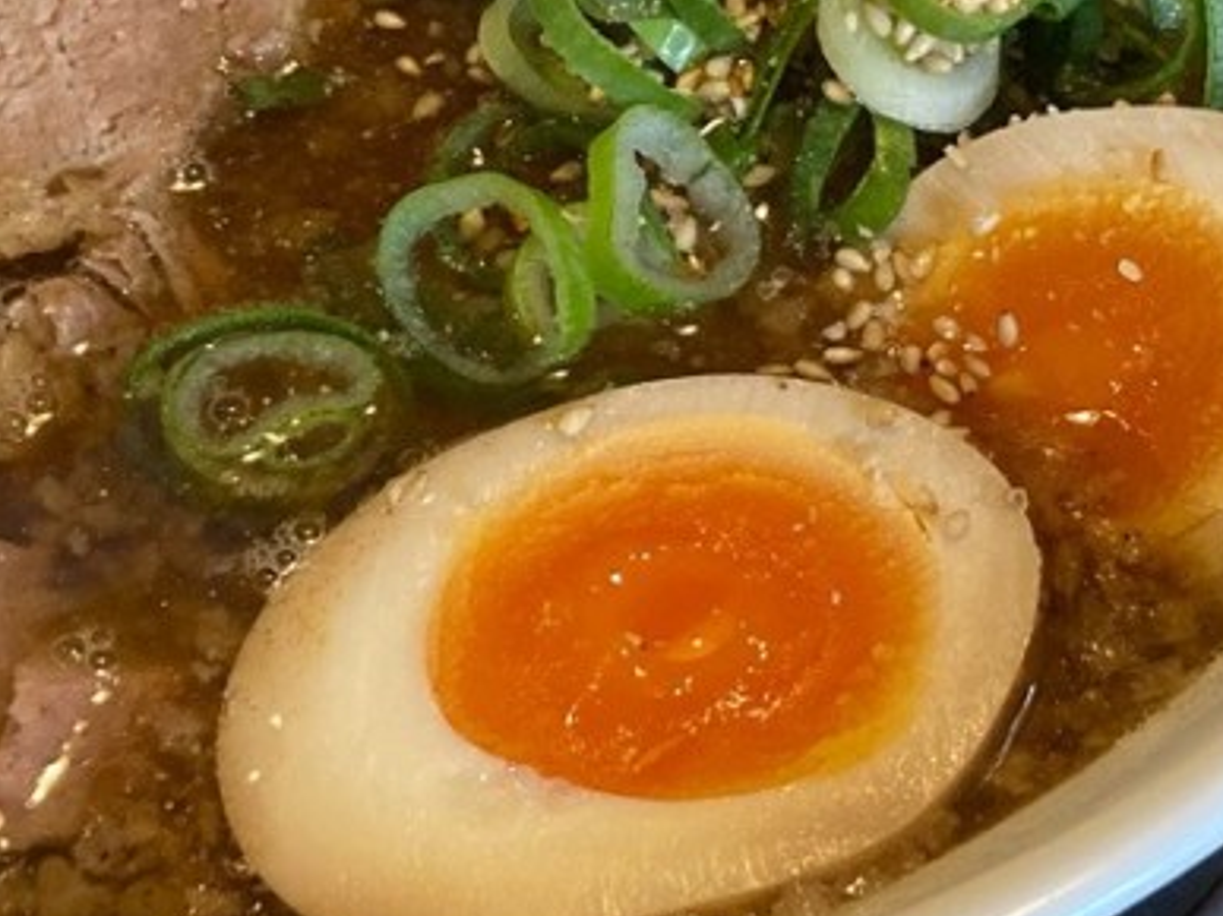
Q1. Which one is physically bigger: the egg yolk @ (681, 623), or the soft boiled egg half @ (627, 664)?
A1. Probably the soft boiled egg half.

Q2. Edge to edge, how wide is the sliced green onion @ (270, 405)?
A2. Something like 2.0 cm.

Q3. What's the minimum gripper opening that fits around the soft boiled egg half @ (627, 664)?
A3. Around 3.5 cm across.

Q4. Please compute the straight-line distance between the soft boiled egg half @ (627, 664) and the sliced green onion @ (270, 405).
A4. I get 3.4 cm.

